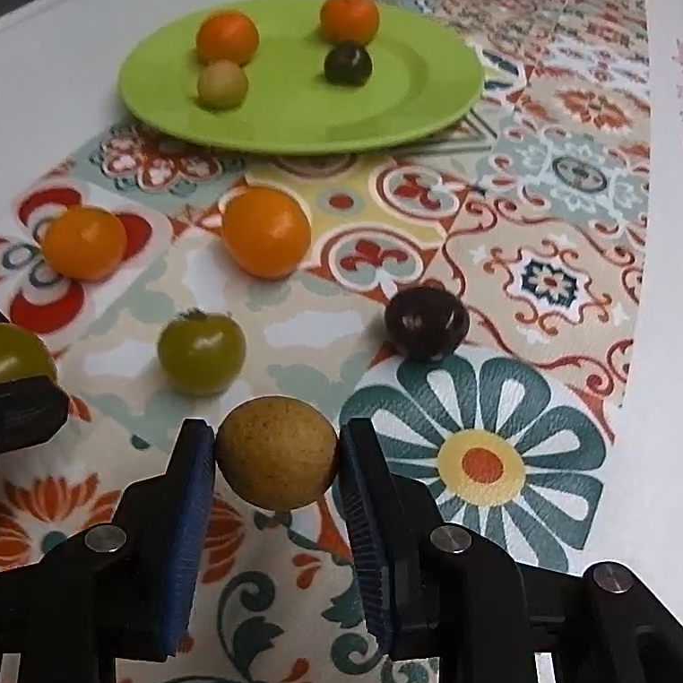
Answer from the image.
**As the camera sees it, on which side, right or left, is the dark purple fruit near column 425, row 321 free to be touched without a sideways swipe also catching the brown round fruit near column 275, row 446?
A. right
B. left**
A. right

**Told to pick the object farther right in the photo, which should the robot choose: the brown round fruit near column 275, row 446 or the dark purple fruit near column 425, row 321?
A. the brown round fruit
B. the dark purple fruit**
B. the dark purple fruit

